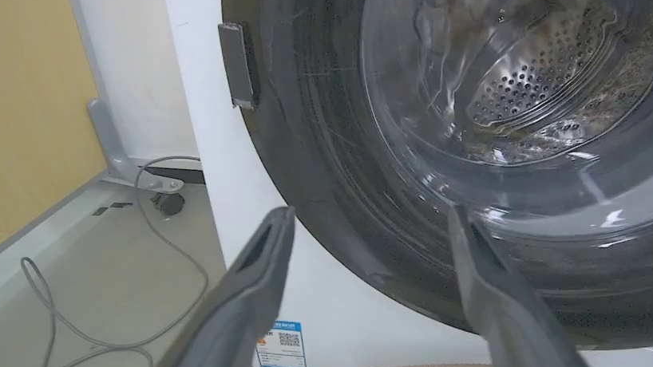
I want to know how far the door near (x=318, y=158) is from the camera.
I'd say 0.338 meters.
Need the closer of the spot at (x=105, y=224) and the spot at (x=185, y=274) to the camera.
The spot at (x=185, y=274) sits closer.
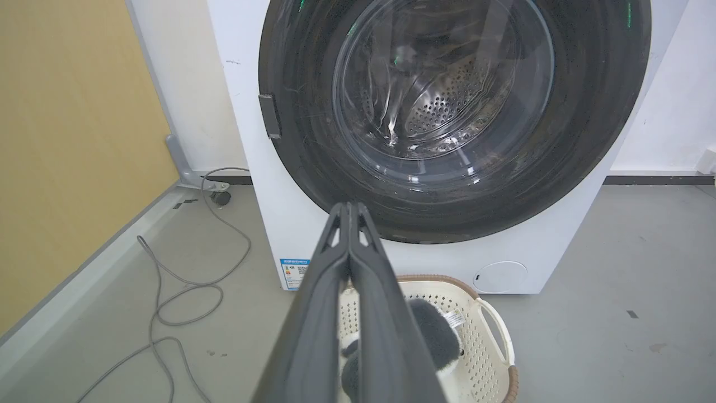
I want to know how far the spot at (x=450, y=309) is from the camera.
I'd say 0.518 meters.
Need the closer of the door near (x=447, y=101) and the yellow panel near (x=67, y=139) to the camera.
The door sits closer.
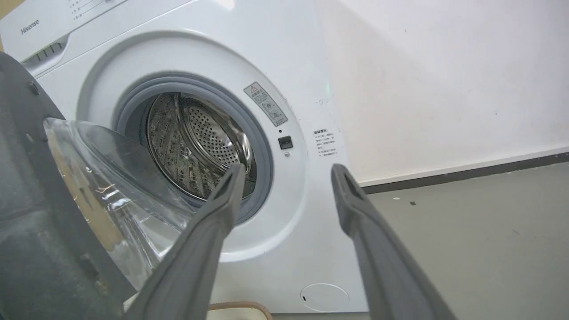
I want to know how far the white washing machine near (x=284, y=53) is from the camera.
I'd say 0.303 meters.
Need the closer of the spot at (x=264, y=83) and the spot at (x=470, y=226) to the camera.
The spot at (x=264, y=83) sits closer.
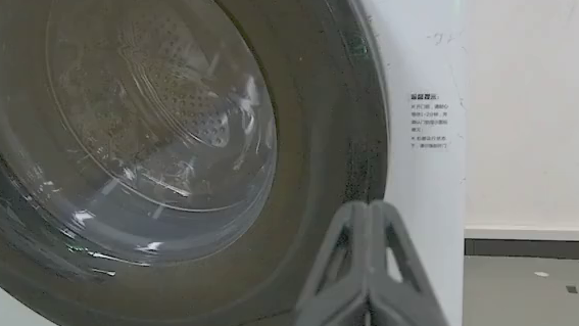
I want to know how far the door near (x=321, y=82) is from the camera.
I'd say 0.367 meters.
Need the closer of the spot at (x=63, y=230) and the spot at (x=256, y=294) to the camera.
The spot at (x=256, y=294) sits closer.
